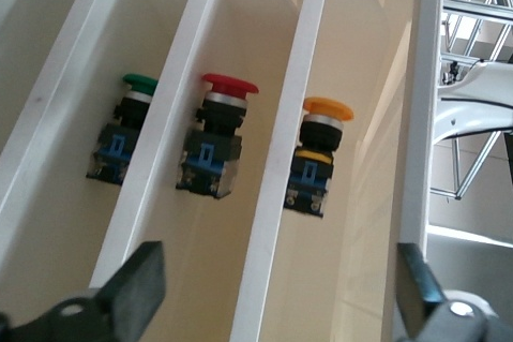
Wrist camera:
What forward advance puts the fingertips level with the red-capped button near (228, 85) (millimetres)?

113

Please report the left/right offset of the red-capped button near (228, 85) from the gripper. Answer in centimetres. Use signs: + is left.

4.1

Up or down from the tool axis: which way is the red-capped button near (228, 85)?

up

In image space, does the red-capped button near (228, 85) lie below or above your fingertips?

above

